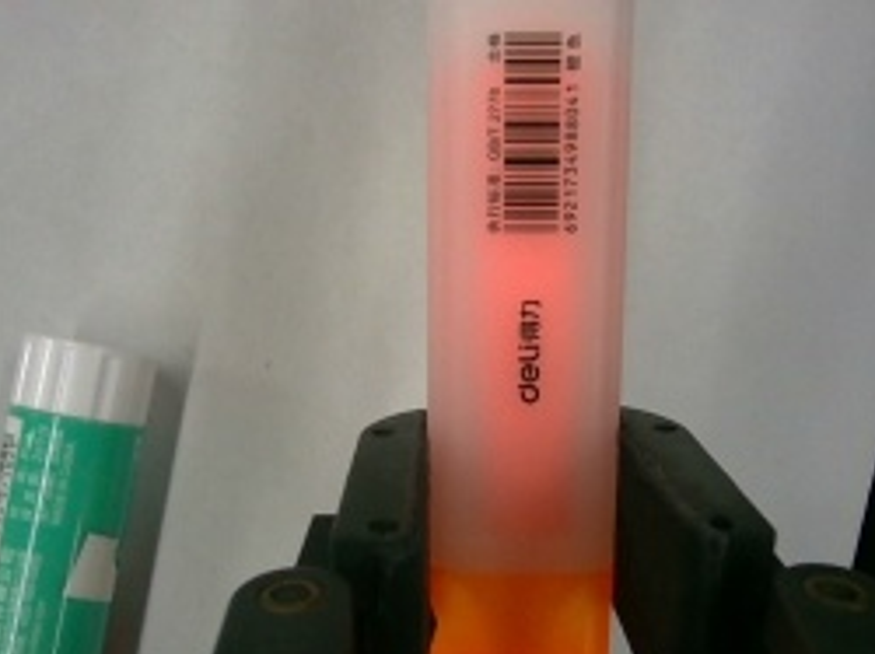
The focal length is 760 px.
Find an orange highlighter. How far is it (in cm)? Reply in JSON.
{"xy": [530, 57], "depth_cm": 7.3}
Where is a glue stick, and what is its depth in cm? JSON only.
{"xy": [82, 386], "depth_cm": 14.0}
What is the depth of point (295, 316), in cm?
16.7
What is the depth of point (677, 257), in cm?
17.3
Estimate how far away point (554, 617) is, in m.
0.082
